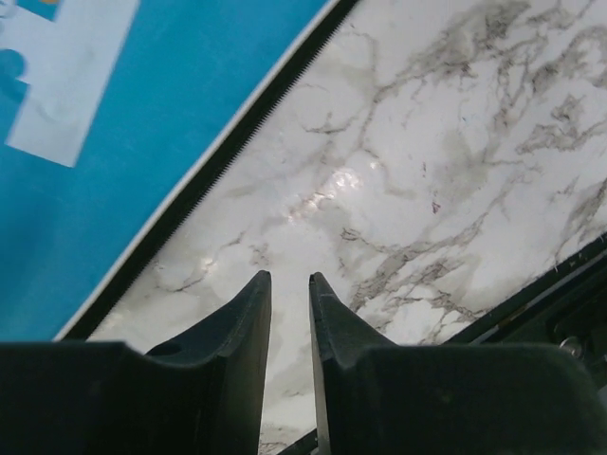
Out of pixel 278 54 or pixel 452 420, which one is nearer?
pixel 452 420

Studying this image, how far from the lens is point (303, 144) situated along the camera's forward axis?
0.226 meters

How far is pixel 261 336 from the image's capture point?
117mm

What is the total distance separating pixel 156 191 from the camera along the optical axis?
0.202 meters

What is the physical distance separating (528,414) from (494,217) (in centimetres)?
28.8

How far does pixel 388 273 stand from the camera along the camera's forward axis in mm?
266

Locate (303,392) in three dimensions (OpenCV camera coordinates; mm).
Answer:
(-1, 116, 266)

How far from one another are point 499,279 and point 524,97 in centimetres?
14.2

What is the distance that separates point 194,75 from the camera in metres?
0.196

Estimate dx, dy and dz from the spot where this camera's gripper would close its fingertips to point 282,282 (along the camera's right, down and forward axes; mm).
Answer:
(-9, 14, 92)

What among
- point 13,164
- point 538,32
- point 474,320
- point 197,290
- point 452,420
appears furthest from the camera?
point 474,320

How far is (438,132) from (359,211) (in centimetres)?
7.8

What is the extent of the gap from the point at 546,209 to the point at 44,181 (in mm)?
350

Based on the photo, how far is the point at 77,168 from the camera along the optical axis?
0.188 m

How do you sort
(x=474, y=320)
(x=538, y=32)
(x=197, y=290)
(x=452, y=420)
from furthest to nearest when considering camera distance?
1. (x=474, y=320)
2. (x=538, y=32)
3. (x=197, y=290)
4. (x=452, y=420)

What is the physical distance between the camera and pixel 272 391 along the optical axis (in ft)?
0.843

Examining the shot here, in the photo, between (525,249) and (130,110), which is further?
(525,249)

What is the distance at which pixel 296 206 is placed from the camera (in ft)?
0.764

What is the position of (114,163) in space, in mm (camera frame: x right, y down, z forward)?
(-100, -36, 193)

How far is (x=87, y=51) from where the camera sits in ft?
0.593

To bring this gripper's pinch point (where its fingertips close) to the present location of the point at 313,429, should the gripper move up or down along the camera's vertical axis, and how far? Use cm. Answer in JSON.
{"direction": "down", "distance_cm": 12.9}

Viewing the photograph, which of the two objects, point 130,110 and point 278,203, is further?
point 278,203

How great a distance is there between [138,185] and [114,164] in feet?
0.052

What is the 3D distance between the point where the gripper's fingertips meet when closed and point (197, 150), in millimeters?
100

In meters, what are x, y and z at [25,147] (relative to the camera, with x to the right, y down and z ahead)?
(-0.138, -0.042, 0.180)

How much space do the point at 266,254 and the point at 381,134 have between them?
0.352 ft

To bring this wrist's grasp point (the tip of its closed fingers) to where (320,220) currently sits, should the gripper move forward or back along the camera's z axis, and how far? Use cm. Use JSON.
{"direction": "forward", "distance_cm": 9.1}
